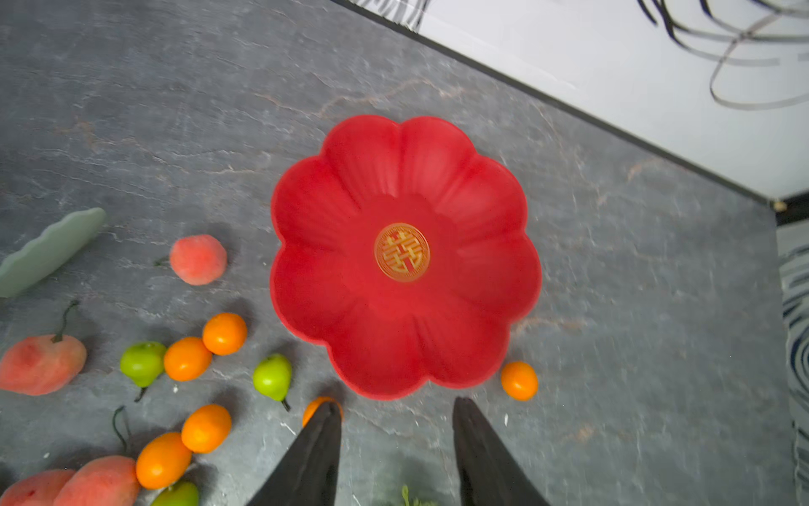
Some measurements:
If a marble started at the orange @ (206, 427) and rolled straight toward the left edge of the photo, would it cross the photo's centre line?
No
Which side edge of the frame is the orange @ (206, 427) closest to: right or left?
Left
